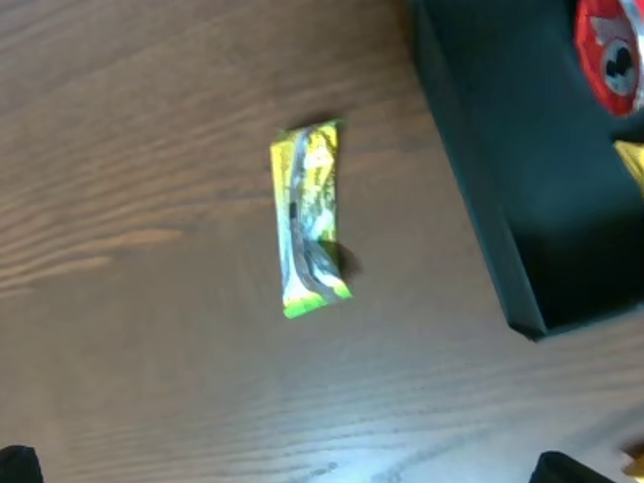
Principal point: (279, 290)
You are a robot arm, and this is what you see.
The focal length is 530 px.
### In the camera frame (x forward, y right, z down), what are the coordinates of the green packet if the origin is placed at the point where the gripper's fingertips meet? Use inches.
(9.0, 0.6, -4.6)

